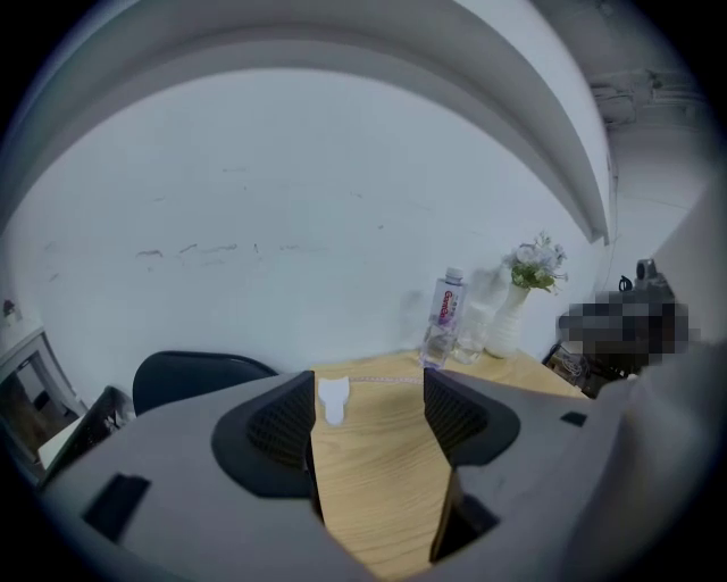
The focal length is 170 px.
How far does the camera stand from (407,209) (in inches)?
12.37

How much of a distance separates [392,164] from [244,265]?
1.064 ft

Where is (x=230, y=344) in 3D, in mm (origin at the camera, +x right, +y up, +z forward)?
(-281, -116, 292)

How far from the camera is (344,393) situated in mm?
280

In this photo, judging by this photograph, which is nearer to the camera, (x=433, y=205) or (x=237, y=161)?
(x=237, y=161)

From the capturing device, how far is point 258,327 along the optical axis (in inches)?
11.87

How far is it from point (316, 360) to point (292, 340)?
74mm

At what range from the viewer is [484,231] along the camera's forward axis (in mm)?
387

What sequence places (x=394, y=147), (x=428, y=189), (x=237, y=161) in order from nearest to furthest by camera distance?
(x=237, y=161) < (x=394, y=147) < (x=428, y=189)

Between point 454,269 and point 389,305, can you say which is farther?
point 389,305

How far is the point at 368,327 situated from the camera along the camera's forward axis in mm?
372

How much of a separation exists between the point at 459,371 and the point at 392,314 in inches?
8.38

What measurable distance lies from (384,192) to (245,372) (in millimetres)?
423

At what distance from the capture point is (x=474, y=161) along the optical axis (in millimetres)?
316

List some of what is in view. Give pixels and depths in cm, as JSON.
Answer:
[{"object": "tape measure", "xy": [333, 398], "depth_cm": 27.0}]

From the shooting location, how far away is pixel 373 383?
318 mm

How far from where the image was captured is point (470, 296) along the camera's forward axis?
44.1cm

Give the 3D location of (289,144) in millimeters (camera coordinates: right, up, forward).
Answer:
(-127, 239, 220)
